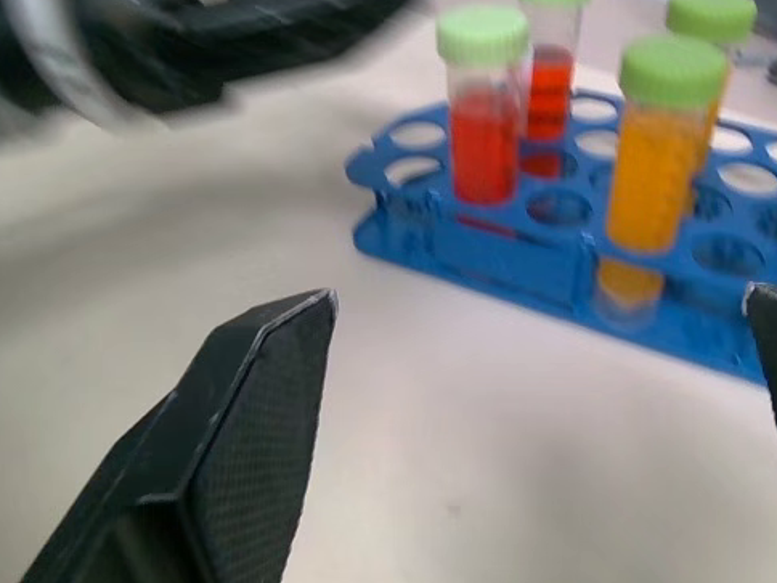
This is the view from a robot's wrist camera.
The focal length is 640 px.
Camera distance of the blue rack, in cm? -> Roughly 26.5 cm
How much is the width of the green cap near [676, 73], in cm? -> Roughly 3.3 cm
